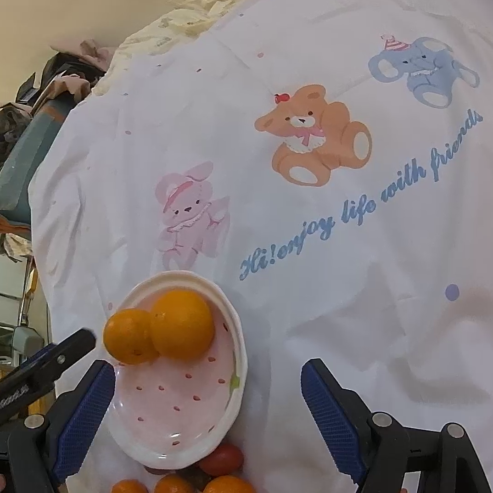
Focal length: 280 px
Determine the physical width of the orange located at x=182, y=322. (in cm)
Answer: about 5.6 centimetres
i need the depth for the orange located at x=182, y=322
(in cm)
Answer: about 23.5 centimetres
